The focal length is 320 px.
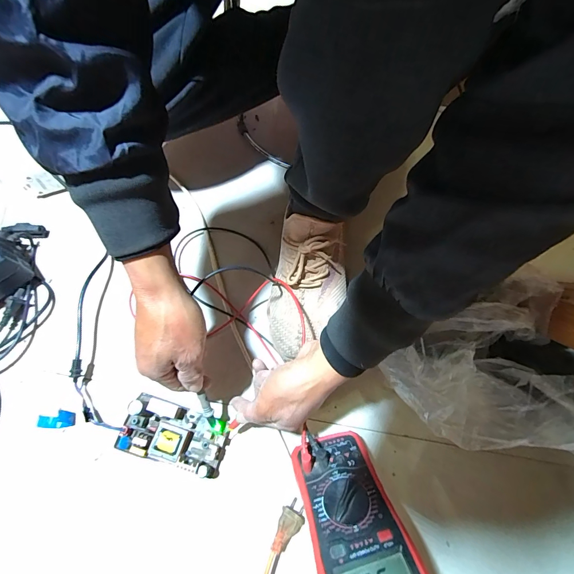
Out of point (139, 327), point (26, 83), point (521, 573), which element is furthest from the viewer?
point (521, 573)

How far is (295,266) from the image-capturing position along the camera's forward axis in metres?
0.416

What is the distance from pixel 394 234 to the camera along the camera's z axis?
0.236 meters

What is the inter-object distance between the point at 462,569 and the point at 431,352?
24.9cm

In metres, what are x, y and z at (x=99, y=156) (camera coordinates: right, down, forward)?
(-0.134, -0.093, 0.233)

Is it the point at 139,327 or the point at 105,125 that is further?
the point at 139,327

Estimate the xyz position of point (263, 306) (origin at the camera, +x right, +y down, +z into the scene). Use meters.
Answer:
(-0.034, 0.029, 0.481)

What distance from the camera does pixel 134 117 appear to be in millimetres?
238

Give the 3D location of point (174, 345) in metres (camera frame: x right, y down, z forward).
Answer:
(-0.104, 0.054, 0.300)

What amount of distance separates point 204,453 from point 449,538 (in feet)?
0.989

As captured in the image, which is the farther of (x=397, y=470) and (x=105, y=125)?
(x=397, y=470)

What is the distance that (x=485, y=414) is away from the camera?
347mm

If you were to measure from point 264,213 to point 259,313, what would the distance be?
0.591ft

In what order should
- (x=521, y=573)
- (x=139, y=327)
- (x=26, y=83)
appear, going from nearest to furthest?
(x=26, y=83) < (x=139, y=327) < (x=521, y=573)

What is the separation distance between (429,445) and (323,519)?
18.1 cm

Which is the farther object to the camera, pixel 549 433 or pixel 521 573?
pixel 521 573

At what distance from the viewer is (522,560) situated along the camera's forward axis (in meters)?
0.361

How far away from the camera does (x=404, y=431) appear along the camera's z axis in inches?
16.56

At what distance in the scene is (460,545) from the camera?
1.214ft

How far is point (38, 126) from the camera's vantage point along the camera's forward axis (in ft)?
0.714

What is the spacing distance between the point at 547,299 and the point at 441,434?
0.192 meters

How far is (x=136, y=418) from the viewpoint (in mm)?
406

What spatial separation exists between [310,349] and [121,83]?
272 millimetres
